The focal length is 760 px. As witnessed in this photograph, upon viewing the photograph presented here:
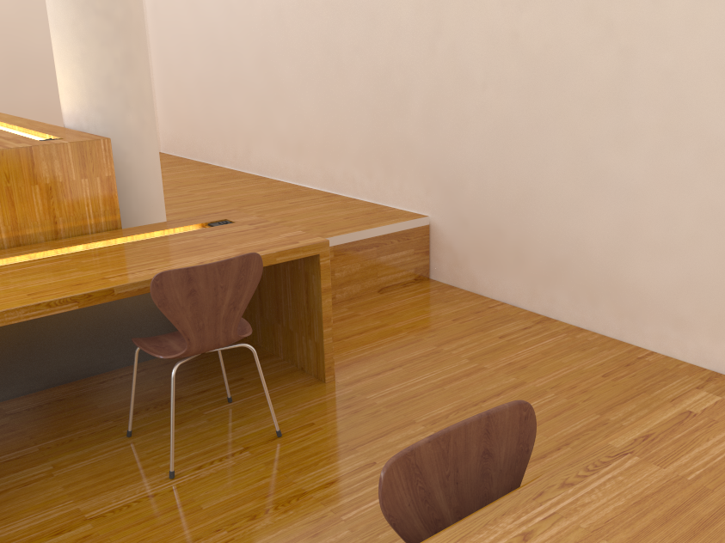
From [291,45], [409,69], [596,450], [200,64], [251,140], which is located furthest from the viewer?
[200,64]

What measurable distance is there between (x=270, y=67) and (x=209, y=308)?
3.32 meters

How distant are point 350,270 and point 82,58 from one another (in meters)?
1.64

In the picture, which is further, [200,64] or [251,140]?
[200,64]

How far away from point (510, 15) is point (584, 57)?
479mm

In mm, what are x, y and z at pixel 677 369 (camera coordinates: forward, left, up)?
(3176, -1329, -412)

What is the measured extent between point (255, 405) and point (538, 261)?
1.64 meters

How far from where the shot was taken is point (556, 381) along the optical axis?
310 centimetres

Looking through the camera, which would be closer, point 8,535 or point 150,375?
point 8,535

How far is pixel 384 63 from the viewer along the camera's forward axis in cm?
442

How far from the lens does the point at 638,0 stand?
310cm

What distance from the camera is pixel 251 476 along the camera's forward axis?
2496 millimetres

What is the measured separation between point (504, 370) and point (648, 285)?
76cm

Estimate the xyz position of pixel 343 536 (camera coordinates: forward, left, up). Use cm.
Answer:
(218, 5, -76)

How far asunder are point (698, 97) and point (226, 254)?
194cm

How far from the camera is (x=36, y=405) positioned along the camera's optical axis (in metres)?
3.04

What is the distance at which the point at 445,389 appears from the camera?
3058mm

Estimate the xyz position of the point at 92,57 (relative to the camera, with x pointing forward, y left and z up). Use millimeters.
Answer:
(3503, 1221, 967)

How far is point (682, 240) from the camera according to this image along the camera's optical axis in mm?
3151

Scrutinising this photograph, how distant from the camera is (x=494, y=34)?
3.73 meters

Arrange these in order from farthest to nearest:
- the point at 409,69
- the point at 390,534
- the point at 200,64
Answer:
the point at 200,64
the point at 409,69
the point at 390,534

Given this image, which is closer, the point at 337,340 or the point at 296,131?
the point at 337,340

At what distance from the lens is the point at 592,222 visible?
3494mm
